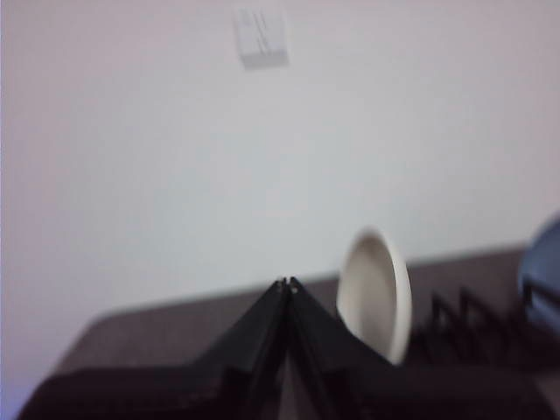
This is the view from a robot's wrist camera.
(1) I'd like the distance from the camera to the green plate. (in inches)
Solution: I don't see any green plate in this image.
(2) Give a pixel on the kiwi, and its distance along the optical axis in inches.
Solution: I can't find the kiwi in this picture.
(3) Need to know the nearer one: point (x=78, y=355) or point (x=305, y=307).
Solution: Depth-wise, of point (x=78, y=355) and point (x=305, y=307), the nearer is point (x=305, y=307).
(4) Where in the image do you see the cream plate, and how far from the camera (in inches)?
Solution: (x=375, y=293), 20.8 inches
